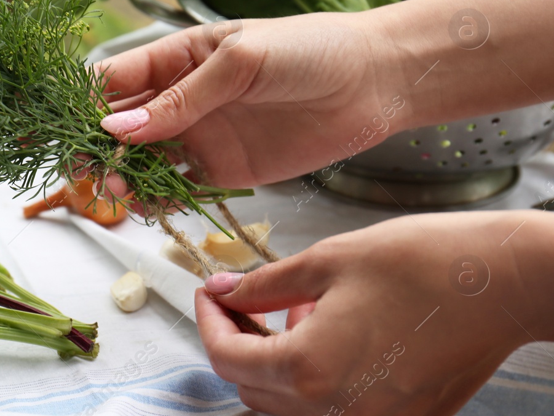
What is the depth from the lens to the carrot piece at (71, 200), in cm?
70.8
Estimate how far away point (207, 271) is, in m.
0.61
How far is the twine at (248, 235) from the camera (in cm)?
63.2
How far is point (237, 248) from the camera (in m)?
0.68
